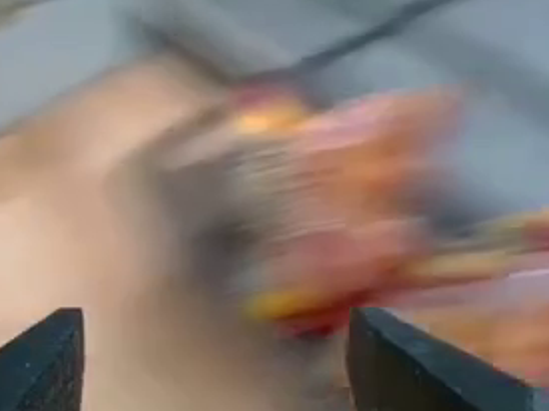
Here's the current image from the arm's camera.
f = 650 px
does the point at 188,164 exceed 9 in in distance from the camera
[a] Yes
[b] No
[a] Yes
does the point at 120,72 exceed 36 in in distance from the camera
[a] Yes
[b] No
[b] No
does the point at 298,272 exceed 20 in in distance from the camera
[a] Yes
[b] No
[b] No
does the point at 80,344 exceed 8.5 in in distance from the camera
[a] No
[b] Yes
[a] No
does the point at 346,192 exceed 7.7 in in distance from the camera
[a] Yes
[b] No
[a] Yes
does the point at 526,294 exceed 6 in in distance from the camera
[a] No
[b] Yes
[b] Yes
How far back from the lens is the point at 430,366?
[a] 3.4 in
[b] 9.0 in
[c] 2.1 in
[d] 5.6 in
[a] 3.4 in
